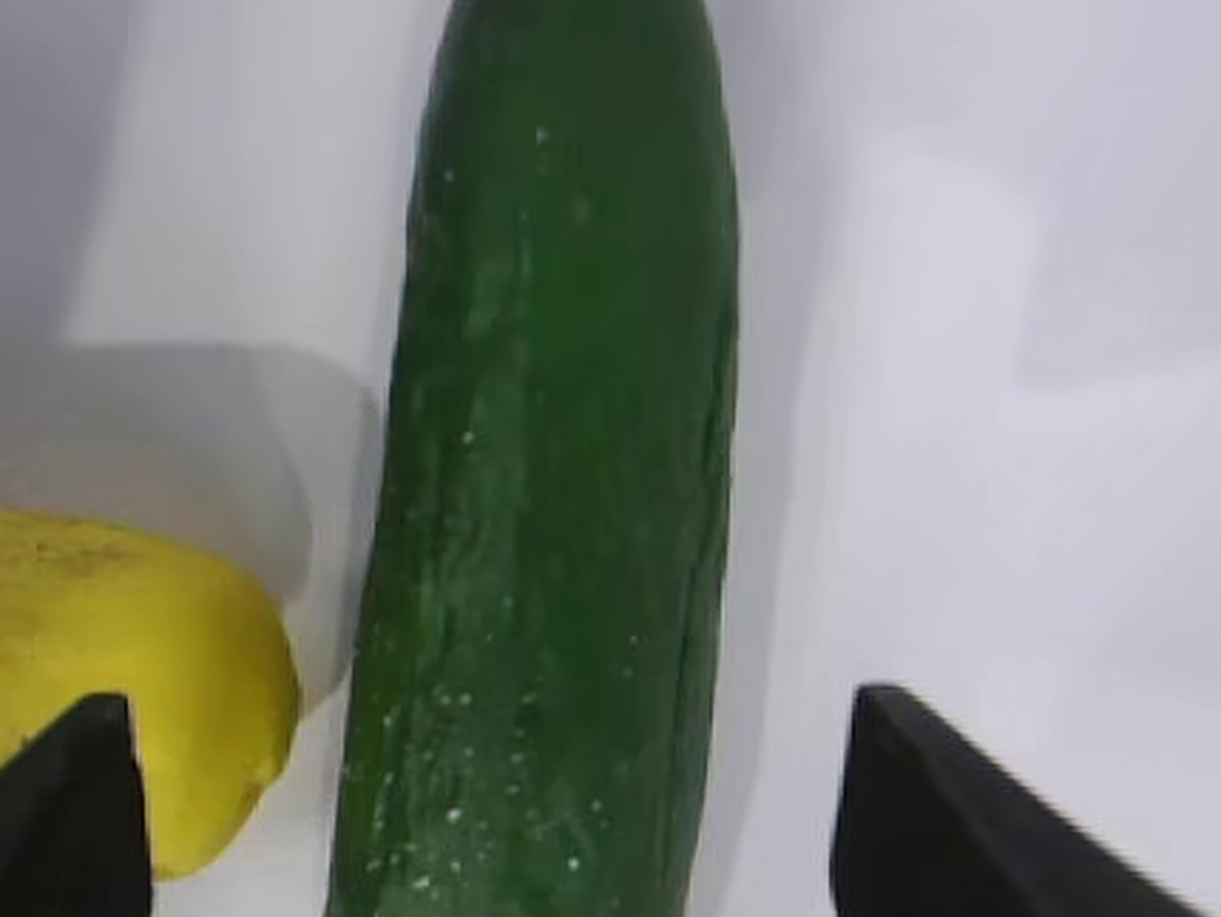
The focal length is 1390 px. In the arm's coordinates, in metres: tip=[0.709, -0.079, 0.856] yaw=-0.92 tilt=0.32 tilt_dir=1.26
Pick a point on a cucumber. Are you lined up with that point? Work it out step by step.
Cucumber: at (552, 572)
Going straight down, the gripper lands at: (527, 689)
Gap right in the image ≈ 0.002 m
Gap up in the image ≈ 0.013 m
Image right, in the arm's axes = (cos(yaw), sin(yaw)) = (cos(-0.92), sin(-0.92)) = (0.606, -0.796)
Image up, in the arm's axes = (-sin(yaw), cos(yaw)) = (0.796, 0.606)
Move = gap right × image right + gap up × image up = 0.002 × (0.606, -0.796) + 0.013 × (0.796, 0.606) = (0.012, 0.006) m
Goal = tip + move = (0.709, -0.079) + (0.012, 0.006) = (0.721, -0.073) m
Length of the move = √(0.012² + 0.006²) = 0.013 m
Lined up (within 0.02 m)? 0.013 < 0.02, so yes
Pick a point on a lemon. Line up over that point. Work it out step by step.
Lemon: at (9, 677)
Going straight down, the gripper lands at: (527, 689)
Gap right in the image ≈ -0.057 m
Gap up in the image ≈ -0.001 m
Image right, in the arm's axes = (cos(yaw), sin(yaw)) = (cos(-0.92), sin(-0.92)) = (0.606, -0.796)
Image up, in the arm's axes = (-sin(yaw), cos(yaw)) = (0.796, 0.606)
Move = gap right × image right + gap up × image up = -0.057 × (0.606, -0.796) + (-0.001) × (0.796, 0.606) = (-0.035, 0.045) m
Goal = tip + move = (0.709, -0.079) + (-0.035, 0.045) = (0.674, -0.034) m
Length of the move = √((-0.035)² + 0.045²) = 0.057 m
Already lined up (within 0.02 m)? 0.057 ≥ 0.02, so no
